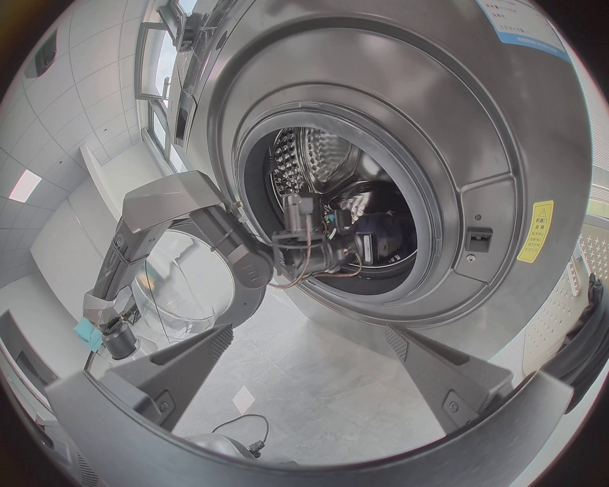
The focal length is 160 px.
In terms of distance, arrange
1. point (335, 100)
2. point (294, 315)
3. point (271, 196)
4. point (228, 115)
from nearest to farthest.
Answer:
point (335, 100) < point (228, 115) < point (271, 196) < point (294, 315)

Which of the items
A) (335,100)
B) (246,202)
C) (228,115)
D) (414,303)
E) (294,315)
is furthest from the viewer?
(294,315)

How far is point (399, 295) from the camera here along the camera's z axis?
0.656 feet

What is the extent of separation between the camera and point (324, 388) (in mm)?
406

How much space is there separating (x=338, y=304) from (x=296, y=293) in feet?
0.58

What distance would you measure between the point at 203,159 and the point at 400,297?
1.393 ft

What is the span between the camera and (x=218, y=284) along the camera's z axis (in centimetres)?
37.1

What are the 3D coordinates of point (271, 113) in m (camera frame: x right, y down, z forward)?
(-0.034, -0.129, 0.135)

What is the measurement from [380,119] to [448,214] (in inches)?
3.53

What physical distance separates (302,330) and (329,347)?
0.14 m

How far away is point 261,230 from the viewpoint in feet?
1.12

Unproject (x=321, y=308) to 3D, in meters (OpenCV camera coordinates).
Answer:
(0.045, 0.178, 0.431)

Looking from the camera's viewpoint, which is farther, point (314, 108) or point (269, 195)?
point (269, 195)

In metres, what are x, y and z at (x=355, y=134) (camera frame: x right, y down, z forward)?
(0.038, -0.082, 0.108)

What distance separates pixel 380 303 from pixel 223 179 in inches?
14.32

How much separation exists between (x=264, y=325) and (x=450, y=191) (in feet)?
2.72

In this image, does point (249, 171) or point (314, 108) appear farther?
point (249, 171)

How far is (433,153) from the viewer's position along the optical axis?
0.09 metres

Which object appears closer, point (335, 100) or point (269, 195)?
point (335, 100)

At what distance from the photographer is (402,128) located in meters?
0.09

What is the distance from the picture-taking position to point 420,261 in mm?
146

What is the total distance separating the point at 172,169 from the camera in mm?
2691

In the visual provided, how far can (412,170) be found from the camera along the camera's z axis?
10.2cm
